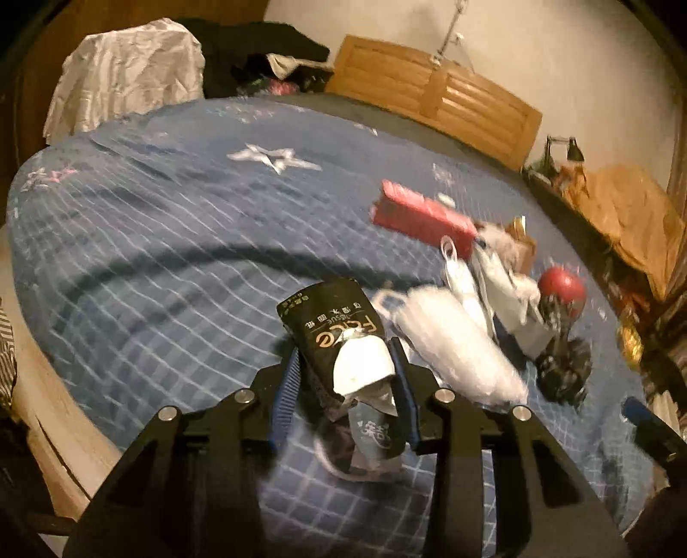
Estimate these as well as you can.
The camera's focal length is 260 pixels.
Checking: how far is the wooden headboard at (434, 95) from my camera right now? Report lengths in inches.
Estimated at 54.1 in.

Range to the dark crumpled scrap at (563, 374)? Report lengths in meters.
It's roughly 0.160 m from the lens.

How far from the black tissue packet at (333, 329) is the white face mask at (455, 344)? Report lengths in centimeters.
Looks like 9.5 cm.

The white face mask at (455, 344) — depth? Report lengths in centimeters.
About 15.6 cm from the camera.

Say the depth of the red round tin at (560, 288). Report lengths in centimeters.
Roughly 24.5 cm from the viewpoint.

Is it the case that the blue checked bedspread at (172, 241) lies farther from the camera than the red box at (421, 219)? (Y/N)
N

